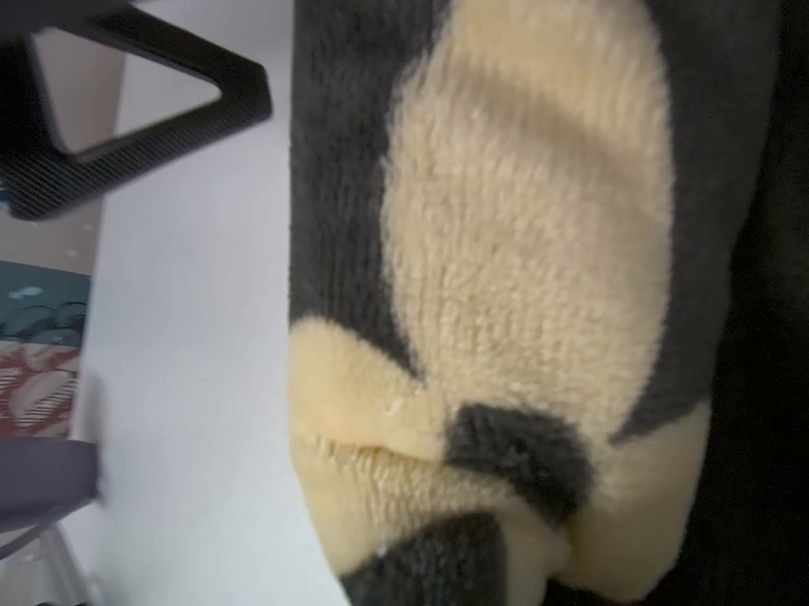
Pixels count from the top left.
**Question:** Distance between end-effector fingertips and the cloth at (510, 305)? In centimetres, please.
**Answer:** Roughly 7 centimetres.

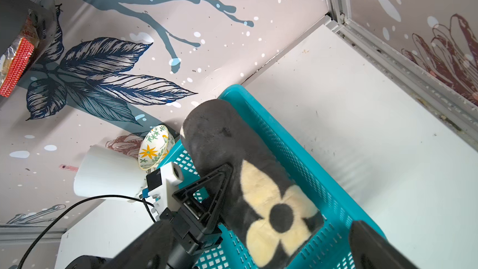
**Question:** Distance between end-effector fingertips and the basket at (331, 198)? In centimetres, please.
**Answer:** Roughly 17 centimetres.

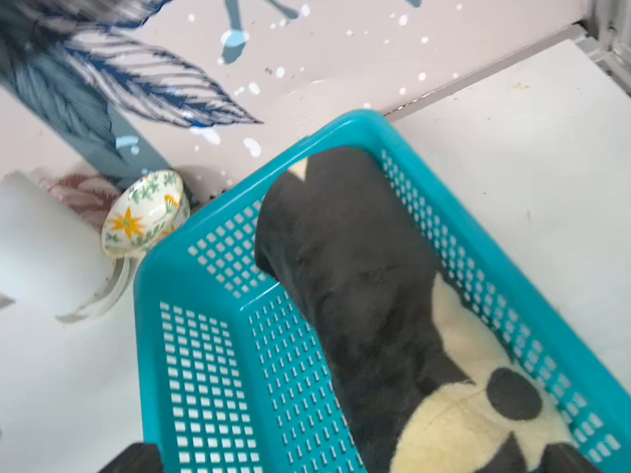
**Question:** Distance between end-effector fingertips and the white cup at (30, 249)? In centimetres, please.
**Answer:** Roughly 44 centimetres.

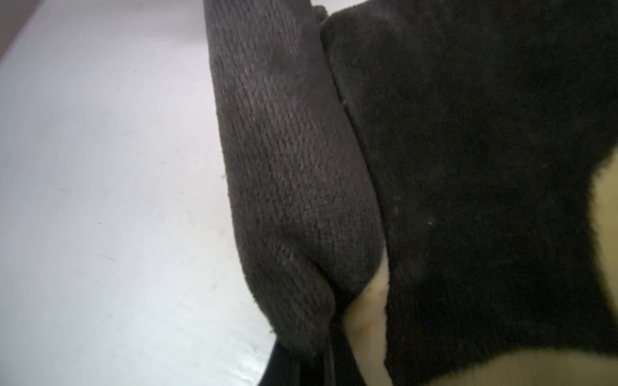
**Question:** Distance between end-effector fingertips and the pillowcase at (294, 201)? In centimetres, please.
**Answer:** Roughly 5 centimetres.

